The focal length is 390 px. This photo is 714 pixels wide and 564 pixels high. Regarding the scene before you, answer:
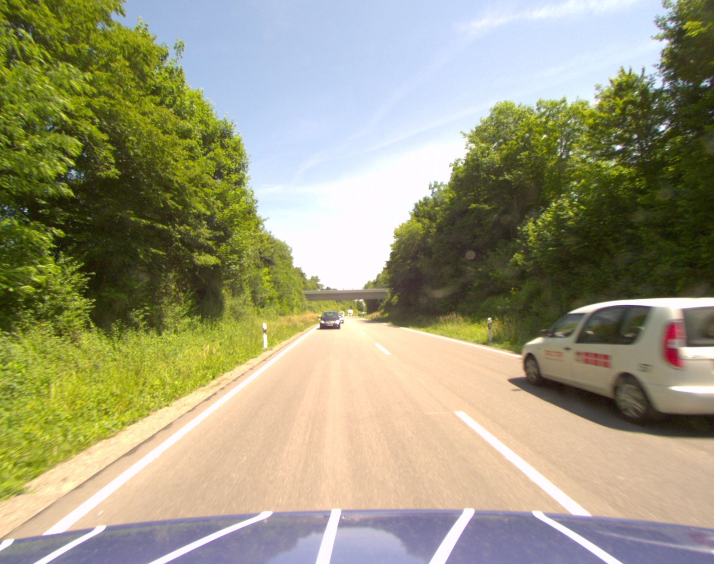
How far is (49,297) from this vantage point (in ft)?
31.8

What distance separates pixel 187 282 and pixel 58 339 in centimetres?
996

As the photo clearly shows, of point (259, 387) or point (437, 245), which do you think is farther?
point (437, 245)

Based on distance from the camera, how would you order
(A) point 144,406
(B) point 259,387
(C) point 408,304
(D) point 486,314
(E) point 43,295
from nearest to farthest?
(A) point 144,406, (B) point 259,387, (E) point 43,295, (D) point 486,314, (C) point 408,304

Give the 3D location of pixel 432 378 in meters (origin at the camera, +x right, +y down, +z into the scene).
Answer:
(1.75, 2.29, 9.19)

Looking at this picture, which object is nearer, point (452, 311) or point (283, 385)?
point (283, 385)

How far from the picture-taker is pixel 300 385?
858 centimetres

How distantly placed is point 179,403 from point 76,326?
507 cm

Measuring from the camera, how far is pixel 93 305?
10.5 metres

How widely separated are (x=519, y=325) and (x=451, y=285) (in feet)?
53.5

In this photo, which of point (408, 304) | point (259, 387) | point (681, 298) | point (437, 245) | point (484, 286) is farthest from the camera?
point (408, 304)

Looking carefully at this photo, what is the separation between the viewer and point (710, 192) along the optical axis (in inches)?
475

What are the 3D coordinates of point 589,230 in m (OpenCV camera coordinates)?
(10.04, -2.17, 17.95)

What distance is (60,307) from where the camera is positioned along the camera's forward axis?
9.59 meters

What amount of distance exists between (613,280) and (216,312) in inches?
736

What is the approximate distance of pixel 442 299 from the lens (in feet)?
128

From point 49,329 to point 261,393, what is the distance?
19.7 feet

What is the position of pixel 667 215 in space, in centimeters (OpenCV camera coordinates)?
(1055, -220, 1432)

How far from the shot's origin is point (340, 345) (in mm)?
18285

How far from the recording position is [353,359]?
41.8ft

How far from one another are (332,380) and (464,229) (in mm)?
33089

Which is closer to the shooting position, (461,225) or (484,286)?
(484,286)

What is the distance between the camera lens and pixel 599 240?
17.1 meters
